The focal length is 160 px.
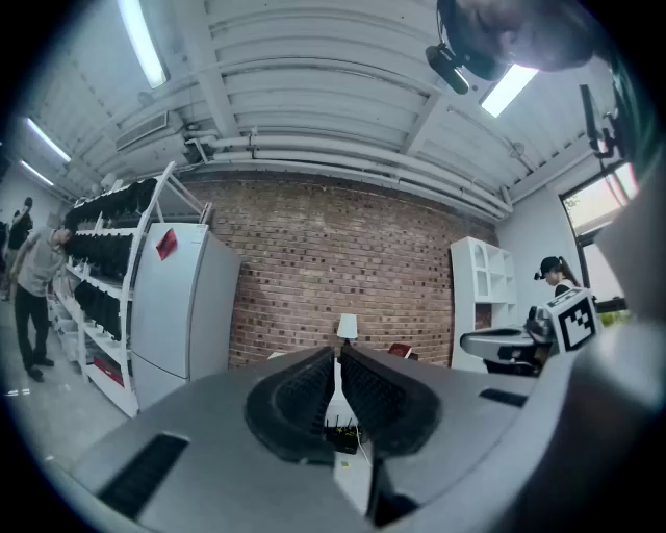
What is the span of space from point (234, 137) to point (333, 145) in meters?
0.943

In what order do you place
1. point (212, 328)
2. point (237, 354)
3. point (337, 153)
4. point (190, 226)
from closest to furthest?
point (190, 226) < point (212, 328) < point (237, 354) < point (337, 153)

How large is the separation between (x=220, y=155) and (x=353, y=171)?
1.411m

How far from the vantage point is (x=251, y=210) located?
1.388 m

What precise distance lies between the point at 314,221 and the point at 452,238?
1564mm

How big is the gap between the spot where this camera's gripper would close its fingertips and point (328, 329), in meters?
1.213

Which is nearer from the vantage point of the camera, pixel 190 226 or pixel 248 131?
pixel 190 226

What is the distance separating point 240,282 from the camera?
1.232 m

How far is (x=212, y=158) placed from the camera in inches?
49.47

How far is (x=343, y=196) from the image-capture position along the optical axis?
152.4 cm

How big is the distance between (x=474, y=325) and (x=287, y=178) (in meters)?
2.305

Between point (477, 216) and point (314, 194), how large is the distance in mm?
2241

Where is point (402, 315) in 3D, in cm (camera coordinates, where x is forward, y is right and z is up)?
(131.4, 60.2, -44.8)

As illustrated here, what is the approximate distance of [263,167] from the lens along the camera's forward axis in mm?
1506

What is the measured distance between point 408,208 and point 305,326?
1.582 meters

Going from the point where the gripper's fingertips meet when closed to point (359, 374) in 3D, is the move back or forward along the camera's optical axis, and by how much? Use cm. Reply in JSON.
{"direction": "back", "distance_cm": 2.7}

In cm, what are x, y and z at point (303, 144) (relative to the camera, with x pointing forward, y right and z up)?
(115.3, -27.8, 106.7)

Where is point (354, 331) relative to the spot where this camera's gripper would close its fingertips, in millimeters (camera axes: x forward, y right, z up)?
(990, 132, -429)

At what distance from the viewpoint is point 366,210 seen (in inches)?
59.54

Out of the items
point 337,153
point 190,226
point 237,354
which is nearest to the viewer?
point 190,226

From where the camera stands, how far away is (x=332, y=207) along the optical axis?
1.480 meters

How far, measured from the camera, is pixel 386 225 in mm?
1500

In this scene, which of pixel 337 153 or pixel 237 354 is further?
pixel 337 153

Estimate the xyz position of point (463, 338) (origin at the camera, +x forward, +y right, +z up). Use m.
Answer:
(0.186, 0.194, -0.110)

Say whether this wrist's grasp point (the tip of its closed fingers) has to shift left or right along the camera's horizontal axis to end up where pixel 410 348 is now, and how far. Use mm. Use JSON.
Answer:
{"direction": "right", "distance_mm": 520}

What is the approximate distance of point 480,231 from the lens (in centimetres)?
167.5

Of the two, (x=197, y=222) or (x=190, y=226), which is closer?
(x=190, y=226)
